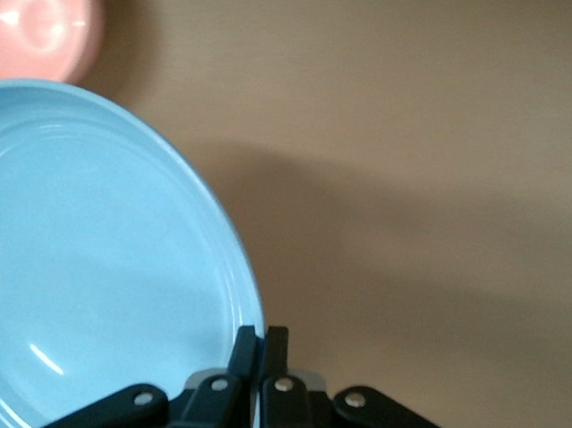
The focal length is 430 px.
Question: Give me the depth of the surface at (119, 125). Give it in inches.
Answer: Maybe 6.0 in.

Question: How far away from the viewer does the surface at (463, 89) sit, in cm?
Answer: 30.4 cm.

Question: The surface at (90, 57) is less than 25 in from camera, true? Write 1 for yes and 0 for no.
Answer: 1

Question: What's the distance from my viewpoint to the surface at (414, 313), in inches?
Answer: About 13.4 in from the camera.

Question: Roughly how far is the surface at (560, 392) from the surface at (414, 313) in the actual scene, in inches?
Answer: About 5.2 in apart.

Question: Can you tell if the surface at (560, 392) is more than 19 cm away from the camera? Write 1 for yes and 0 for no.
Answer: 1

